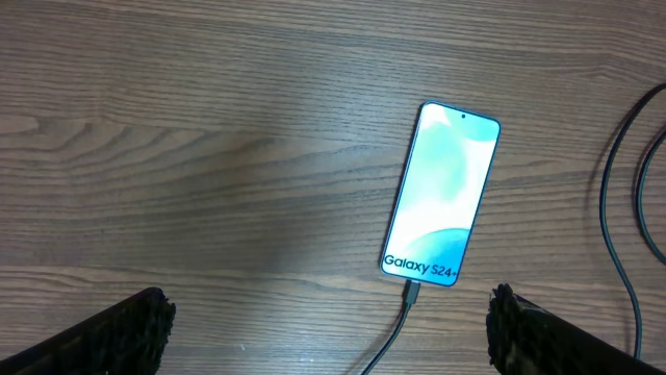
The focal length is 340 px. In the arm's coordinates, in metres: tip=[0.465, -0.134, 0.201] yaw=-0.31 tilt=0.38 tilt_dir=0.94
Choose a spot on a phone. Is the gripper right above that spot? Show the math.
Phone: pixel (456, 134)
Where the gripper would land: (304, 203)
Gap right in the picture ≈ 0.133 m
Gap up in the picture ≈ 0.061 m
Picture right, in the arm's axes = (cos(yaw), sin(yaw)) = (cos(-0.31), sin(-0.31)) = (0.952, -0.305)
Picture up, in the arm's axes = (-sin(yaw), cos(yaw)) = (0.305, 0.952)
Move = gap right · picture right + gap up · picture up = 0.133 · (0.952, -0.305) + 0.061 · (0.305, 0.952) = (0.145, 0.018) m
Goal = tip + move = (0.465, -0.134) + (0.145, 0.018) = (0.610, -0.116) m
Length of the move = √(0.145² + 0.018²) = 0.146 m
Lined up (within 0.02 m)? 0.146 ≥ 0.02, so no
